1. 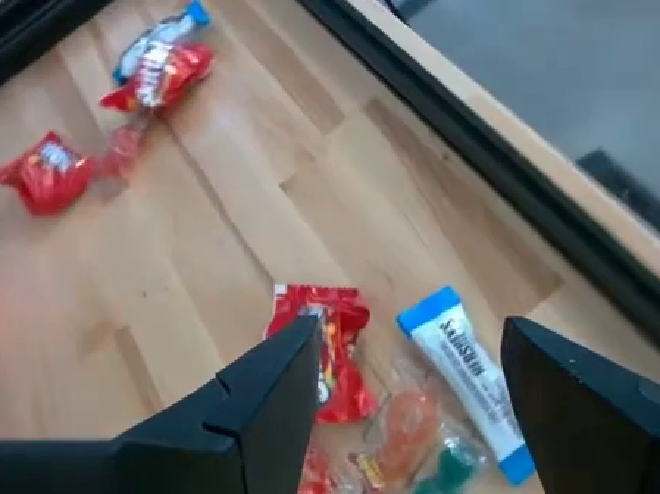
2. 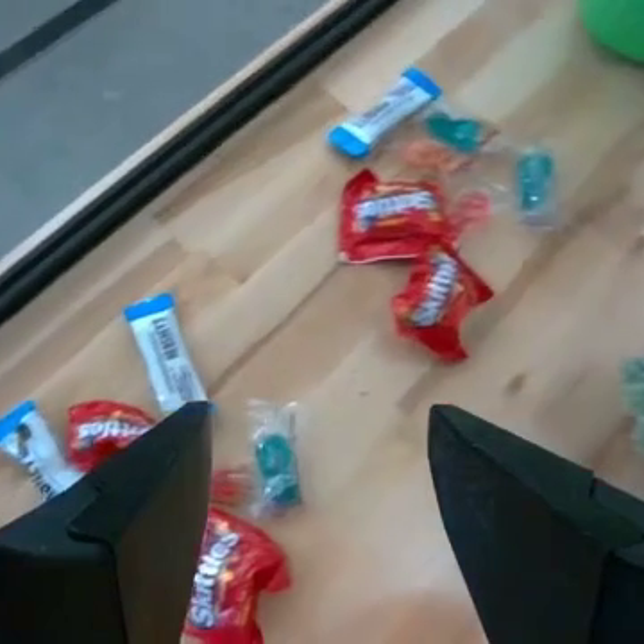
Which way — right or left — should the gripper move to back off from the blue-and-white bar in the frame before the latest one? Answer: Left.
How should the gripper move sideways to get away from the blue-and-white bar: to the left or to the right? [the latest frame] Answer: Right.
